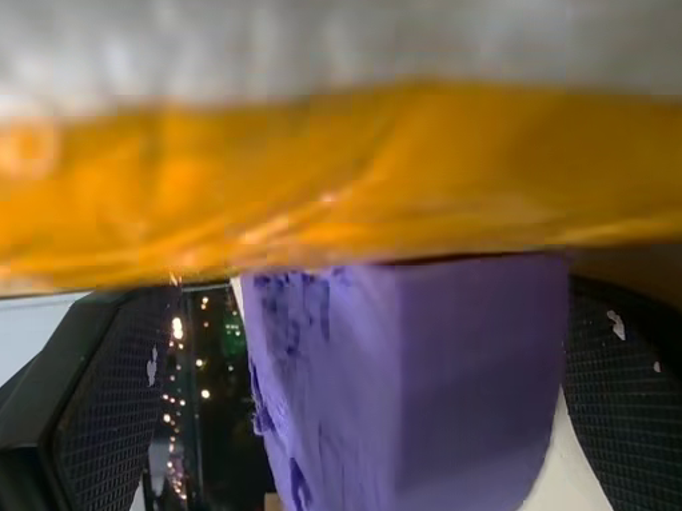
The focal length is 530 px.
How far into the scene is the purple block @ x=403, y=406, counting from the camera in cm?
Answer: 6.5 centimetres.
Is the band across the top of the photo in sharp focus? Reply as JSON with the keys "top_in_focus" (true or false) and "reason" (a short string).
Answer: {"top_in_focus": false, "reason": "The band across the top is blurry, with soft edges and little fine detail."}
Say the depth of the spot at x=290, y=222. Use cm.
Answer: 6.2 centimetres.
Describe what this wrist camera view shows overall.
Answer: A purple block with a rough, chipped side sits between two dark, textured gripper fingers. A blurry orange and grey shape fills the top of the view. Behind the fingers on the left is a dark area dotted with small bright lights.
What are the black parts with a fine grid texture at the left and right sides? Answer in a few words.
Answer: The gripper's fingers
